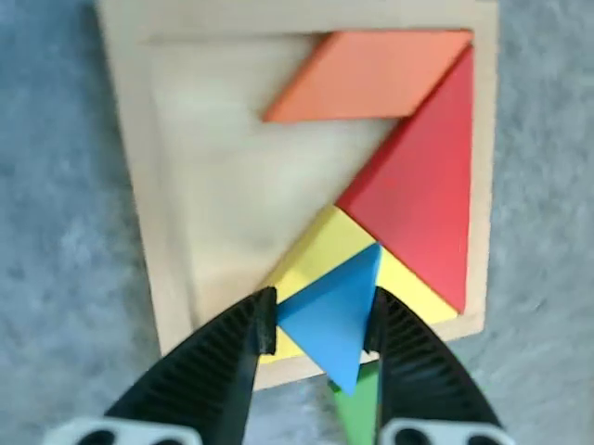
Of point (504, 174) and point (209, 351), point (504, 174) is lower.
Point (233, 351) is 0.045 meters above the table.
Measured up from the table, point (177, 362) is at 0.046 meters.
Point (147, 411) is 0.057 meters above the table.
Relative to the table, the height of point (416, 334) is 0.054 meters.
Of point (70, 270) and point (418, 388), point (418, 388) is higher.
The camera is 0.130 meters above the table.
